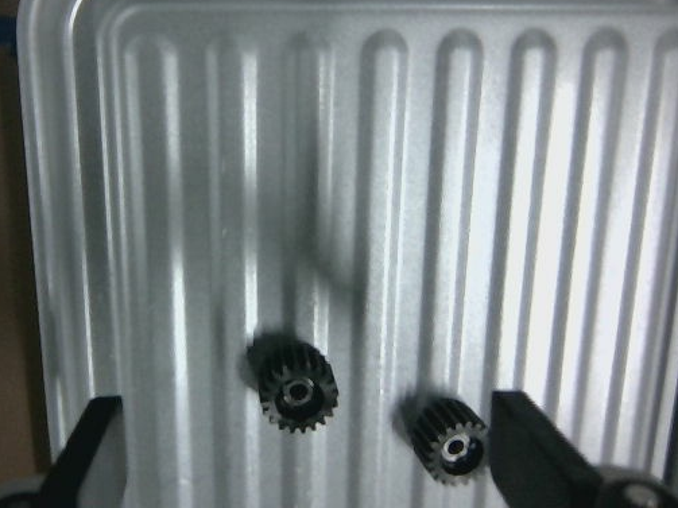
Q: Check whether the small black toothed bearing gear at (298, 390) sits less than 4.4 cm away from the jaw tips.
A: yes
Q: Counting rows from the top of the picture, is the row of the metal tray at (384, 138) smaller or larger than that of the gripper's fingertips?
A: smaller
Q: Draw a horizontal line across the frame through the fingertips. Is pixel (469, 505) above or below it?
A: below
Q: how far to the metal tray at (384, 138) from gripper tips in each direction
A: 2.3 cm to the right / 6.9 cm up / 2.2 cm forward
